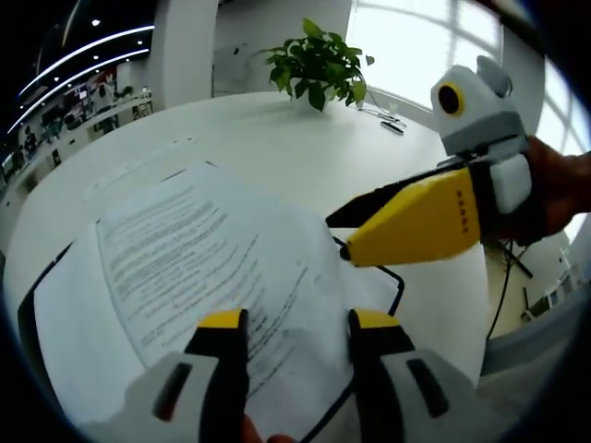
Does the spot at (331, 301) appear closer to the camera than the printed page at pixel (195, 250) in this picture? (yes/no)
Yes.
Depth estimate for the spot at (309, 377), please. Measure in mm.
About 90 millimetres.
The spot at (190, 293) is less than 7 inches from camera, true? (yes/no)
Yes.
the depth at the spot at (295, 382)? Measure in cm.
About 8.8 centimetres.
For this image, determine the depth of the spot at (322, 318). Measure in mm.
About 119 millimetres.
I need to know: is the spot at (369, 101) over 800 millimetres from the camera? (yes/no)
Yes.
